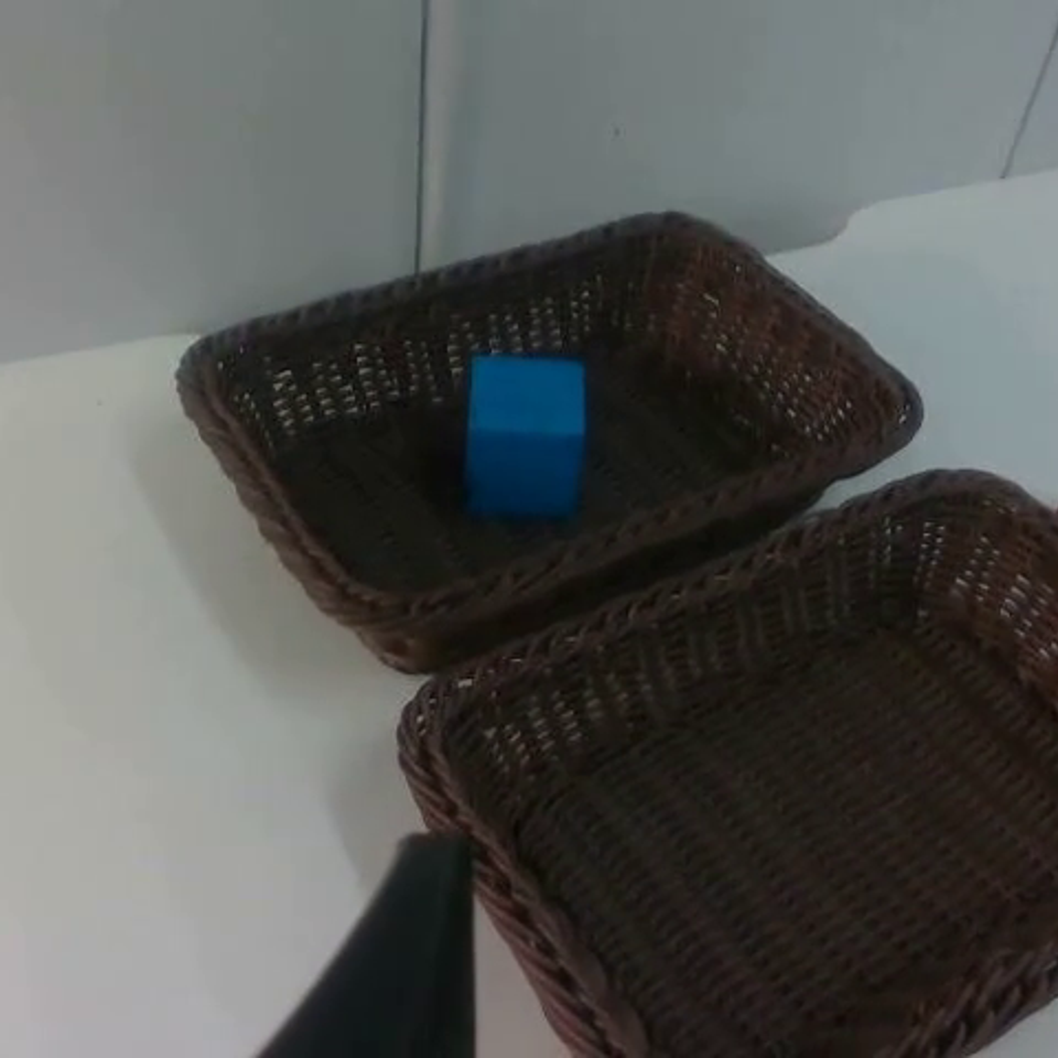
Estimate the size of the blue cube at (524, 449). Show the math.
True size ≈ 6.9 cm
Opposite edges: (521, 515), (530, 357)
Apparent size = √((530 − 521)² + (515 − 357)²) = 158 px
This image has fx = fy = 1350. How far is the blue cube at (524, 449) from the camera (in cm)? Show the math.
Depth = focal length × true size ÷ apparent size = 1350 × 6.9 ÷ 158 = 59.0 cm
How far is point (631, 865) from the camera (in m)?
0.484
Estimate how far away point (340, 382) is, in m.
0.619
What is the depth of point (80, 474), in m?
0.622
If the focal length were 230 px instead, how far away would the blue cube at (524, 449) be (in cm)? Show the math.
Depth = focal length × true size ÷ apparent size = 230 × 6.9 ÷ 158 = 10.0 cm
